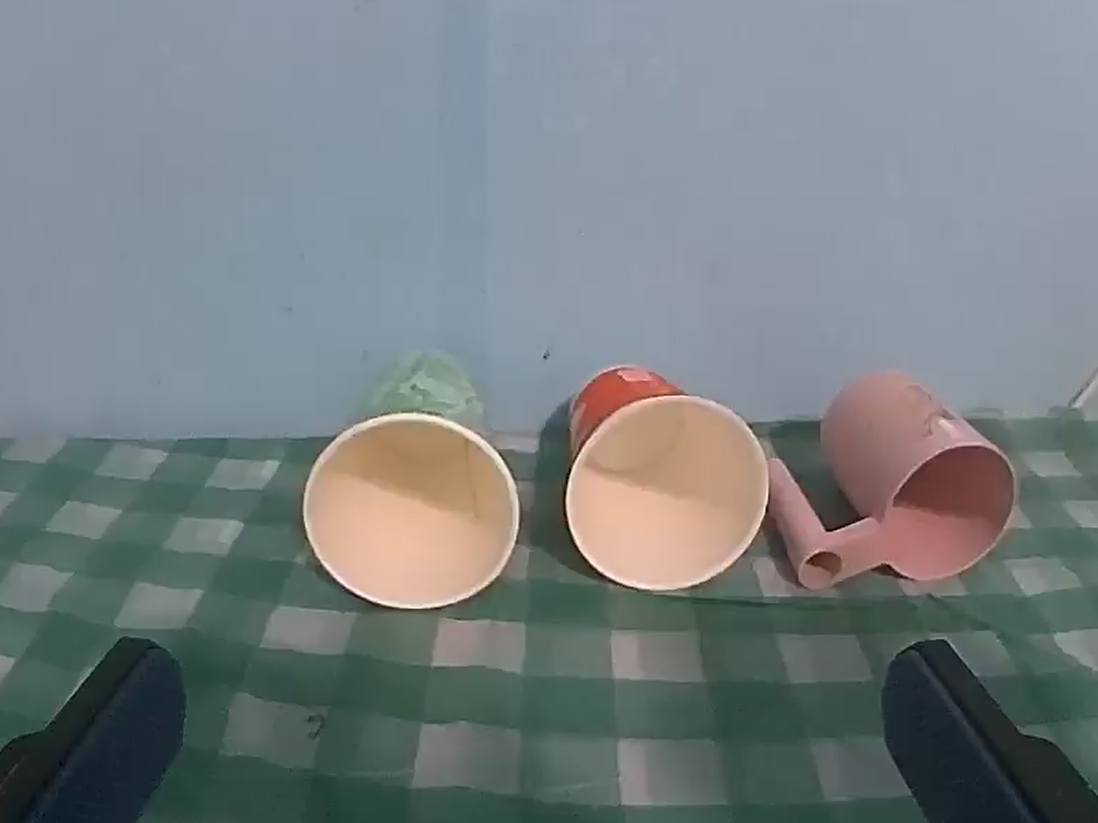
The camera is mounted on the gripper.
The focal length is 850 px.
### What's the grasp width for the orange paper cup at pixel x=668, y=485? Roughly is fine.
Somewhere near 89 mm.

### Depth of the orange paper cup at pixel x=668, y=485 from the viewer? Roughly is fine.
Somewhere near 382 mm.

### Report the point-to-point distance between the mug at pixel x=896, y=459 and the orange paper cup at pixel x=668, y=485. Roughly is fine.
106 mm

